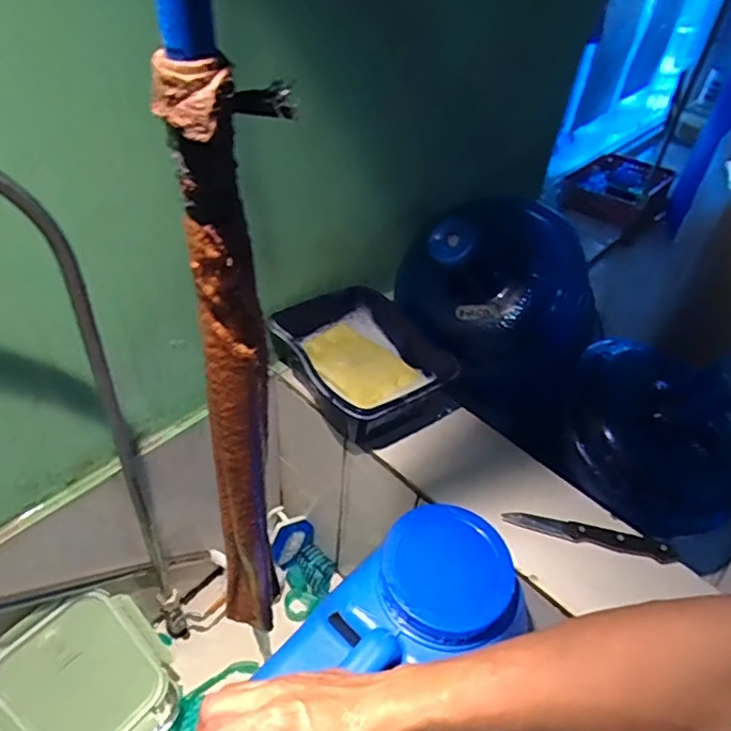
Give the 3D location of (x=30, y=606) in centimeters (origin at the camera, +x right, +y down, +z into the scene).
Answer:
(-36.7, 26.4, 65.1)

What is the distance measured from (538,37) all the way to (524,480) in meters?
0.468

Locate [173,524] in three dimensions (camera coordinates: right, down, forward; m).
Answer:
(-0.298, 0.246, 0.922)

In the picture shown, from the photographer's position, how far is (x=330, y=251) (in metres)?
0.781

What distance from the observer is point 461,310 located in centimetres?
75.4

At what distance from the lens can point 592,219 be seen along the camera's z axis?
4.972 ft

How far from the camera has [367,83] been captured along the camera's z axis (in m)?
0.709

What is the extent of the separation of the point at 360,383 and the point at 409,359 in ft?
0.268

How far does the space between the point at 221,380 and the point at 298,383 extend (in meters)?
0.431

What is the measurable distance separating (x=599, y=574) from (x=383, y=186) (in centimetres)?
52.2

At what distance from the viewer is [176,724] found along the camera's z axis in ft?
2.600

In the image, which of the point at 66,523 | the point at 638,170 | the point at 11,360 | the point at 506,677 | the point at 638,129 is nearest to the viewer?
the point at 506,677

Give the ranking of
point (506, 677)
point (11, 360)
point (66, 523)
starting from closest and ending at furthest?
point (506, 677)
point (11, 360)
point (66, 523)

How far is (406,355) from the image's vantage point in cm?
76.2

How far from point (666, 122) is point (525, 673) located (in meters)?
2.034

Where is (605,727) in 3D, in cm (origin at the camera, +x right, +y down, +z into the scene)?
(14.4, 21.7, 35.7)

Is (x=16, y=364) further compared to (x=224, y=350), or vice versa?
(x=16, y=364)

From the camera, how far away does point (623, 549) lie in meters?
0.633

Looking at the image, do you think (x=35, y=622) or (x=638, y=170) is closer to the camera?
(x=35, y=622)

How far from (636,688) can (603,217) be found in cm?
135.5

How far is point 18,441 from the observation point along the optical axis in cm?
57.1

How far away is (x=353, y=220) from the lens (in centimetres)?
74.5

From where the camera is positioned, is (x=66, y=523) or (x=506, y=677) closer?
(x=506, y=677)
